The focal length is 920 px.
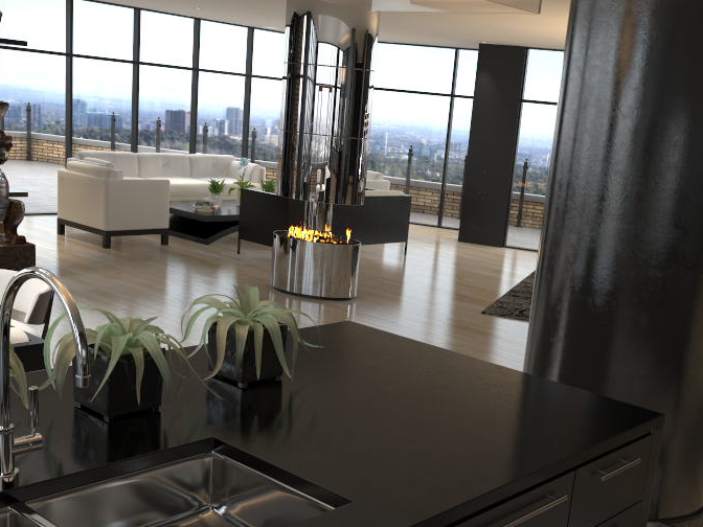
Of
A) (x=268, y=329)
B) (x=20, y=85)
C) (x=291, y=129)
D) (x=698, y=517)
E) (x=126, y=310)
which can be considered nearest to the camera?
(x=268, y=329)

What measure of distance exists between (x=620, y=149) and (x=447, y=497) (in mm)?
2112

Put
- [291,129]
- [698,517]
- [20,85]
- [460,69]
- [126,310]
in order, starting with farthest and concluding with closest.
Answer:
1. [460,69]
2. [20,85]
3. [291,129]
4. [126,310]
5. [698,517]

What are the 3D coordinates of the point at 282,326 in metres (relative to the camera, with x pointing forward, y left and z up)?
(2.43, 0.18, -0.17)

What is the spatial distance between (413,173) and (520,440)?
12756 millimetres

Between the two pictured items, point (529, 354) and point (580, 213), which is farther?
point (529, 354)

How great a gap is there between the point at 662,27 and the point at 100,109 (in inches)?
412

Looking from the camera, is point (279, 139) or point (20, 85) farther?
point (20, 85)

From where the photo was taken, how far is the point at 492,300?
362 inches

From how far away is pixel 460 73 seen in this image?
1425 cm

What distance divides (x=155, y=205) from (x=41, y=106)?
2.64 m

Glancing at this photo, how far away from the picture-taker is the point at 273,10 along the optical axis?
11.2 metres

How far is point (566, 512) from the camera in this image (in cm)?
208

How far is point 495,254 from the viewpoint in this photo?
12.3 m

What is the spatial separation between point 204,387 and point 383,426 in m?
0.49

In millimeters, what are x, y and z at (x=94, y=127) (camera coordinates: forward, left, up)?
(12745, 3400, 1795)

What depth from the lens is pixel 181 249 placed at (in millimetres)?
10641

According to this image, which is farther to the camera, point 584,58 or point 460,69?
point 460,69

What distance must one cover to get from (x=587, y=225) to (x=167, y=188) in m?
7.77

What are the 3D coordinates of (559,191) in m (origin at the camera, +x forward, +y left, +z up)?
(3.67, -0.83, 0.29)

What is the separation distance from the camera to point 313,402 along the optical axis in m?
2.29

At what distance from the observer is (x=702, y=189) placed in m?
3.48

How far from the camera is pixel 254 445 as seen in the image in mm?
1967
